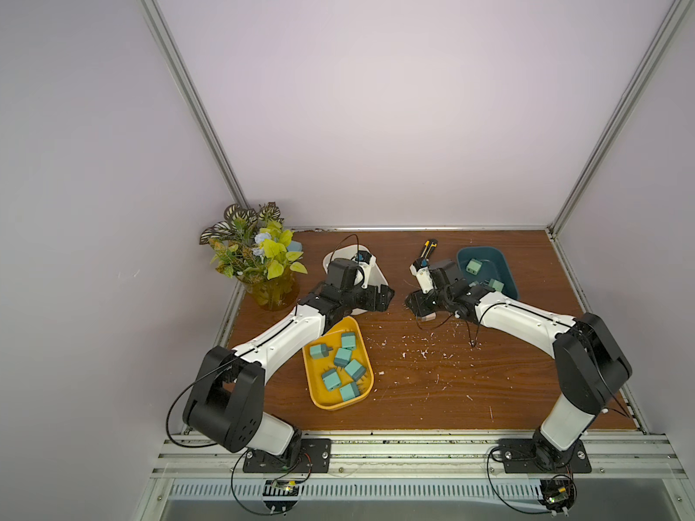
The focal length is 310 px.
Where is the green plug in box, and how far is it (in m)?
(474, 265), 1.087 m
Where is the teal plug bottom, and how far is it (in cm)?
(355, 370), 85.4 cm
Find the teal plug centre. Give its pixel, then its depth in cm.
(342, 356), 88.7 cm
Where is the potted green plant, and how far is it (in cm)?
(255, 247), 84.9 cm
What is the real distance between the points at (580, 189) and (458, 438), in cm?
88.8
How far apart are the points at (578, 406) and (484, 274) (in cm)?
62.9
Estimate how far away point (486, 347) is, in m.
0.925
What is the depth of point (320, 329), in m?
0.609
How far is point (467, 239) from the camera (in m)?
1.194
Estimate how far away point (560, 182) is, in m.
1.093
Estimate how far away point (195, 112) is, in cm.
87.8
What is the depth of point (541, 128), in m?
0.987
